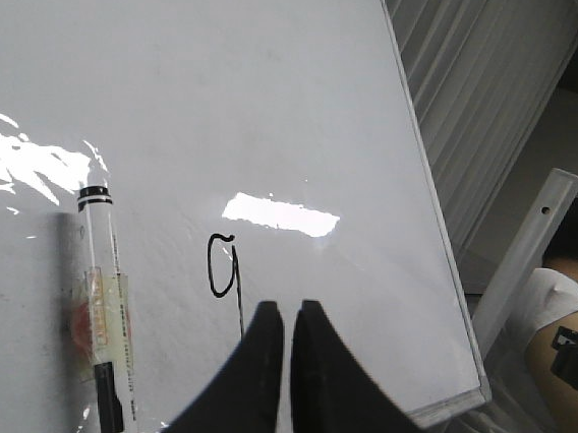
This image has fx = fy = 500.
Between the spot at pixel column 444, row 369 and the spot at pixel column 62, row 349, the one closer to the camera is the spot at pixel column 62, row 349.
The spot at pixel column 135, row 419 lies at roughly twenty-four centimetres from the camera.
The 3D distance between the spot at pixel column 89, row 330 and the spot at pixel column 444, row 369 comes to forty-three centimetres.
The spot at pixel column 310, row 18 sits fifty-five centimetres from the camera.
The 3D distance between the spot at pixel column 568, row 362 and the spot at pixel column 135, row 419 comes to twenty-eight centimetres.
